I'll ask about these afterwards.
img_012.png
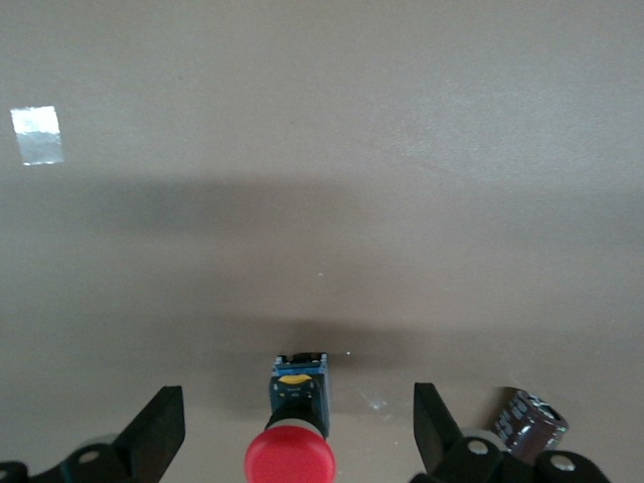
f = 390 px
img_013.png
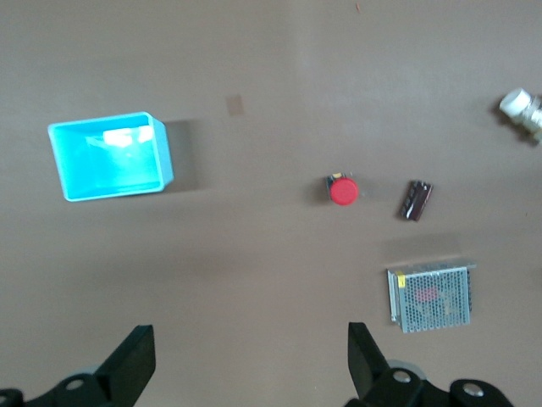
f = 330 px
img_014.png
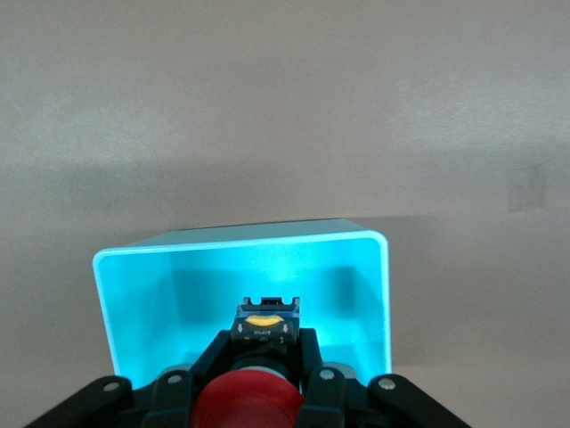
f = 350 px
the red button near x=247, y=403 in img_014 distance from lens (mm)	102
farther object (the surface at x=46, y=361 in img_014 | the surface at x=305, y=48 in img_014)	surface at x=46, y=361 in img_014
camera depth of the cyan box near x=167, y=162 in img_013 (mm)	495
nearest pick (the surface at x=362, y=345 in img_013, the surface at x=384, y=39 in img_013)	surface at x=362, y=345 in img_013
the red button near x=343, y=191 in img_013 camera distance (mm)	449
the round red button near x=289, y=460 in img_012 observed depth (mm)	157
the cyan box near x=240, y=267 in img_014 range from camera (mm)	237
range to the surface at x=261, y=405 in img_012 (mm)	240
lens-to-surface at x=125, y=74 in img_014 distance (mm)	218
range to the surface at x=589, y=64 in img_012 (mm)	195
